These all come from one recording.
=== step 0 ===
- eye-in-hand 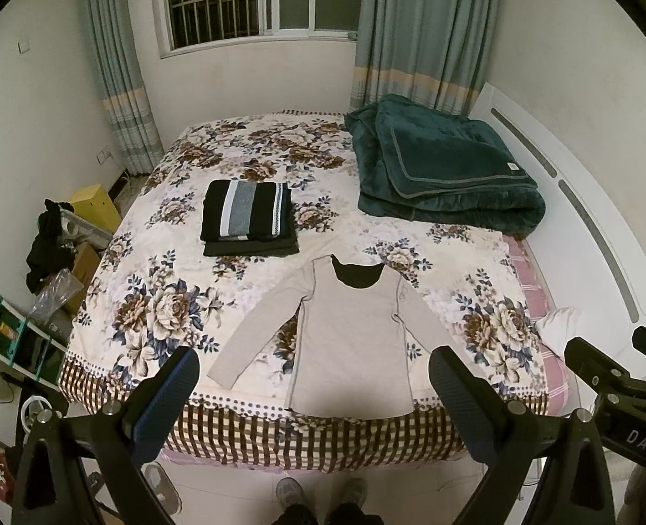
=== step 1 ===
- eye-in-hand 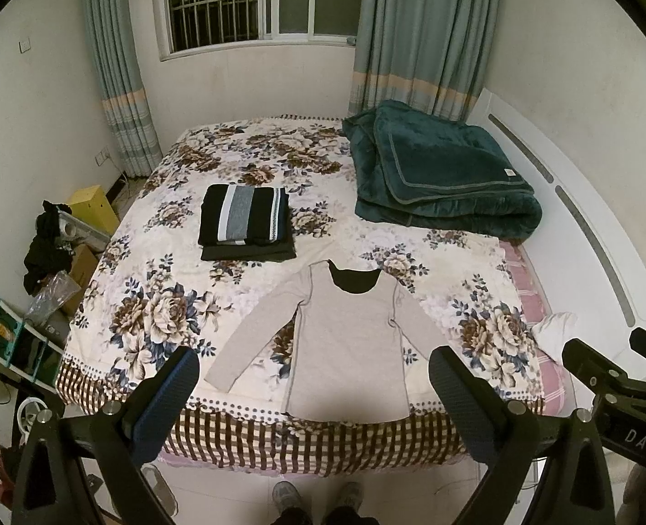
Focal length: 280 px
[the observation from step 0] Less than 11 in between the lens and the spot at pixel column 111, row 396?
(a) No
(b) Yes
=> (a) No
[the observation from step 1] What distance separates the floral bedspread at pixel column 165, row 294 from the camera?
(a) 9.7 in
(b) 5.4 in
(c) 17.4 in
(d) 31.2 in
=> (d) 31.2 in
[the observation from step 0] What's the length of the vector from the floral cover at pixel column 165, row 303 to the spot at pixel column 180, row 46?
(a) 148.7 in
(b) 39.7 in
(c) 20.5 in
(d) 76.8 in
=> (d) 76.8 in
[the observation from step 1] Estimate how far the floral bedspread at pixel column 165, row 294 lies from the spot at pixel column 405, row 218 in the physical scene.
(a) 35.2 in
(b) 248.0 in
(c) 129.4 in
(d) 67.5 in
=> (a) 35.2 in
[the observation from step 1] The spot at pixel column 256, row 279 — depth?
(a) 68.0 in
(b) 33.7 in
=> (b) 33.7 in
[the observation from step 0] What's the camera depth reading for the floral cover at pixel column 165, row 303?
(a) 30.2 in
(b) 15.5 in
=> (a) 30.2 in
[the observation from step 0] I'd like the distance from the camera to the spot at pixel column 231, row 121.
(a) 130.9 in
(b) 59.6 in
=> (b) 59.6 in
